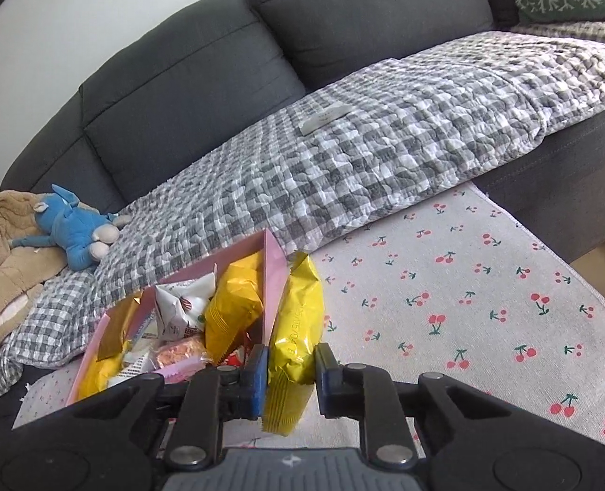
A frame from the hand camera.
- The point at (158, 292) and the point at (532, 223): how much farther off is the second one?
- Roughly 10.5 cm.
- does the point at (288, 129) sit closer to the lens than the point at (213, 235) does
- No.
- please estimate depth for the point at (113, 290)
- Roughly 45.3 cm.
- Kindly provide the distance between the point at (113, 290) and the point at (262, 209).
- Roughly 25.8 cm.
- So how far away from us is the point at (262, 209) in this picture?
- Roughly 38.8 cm.
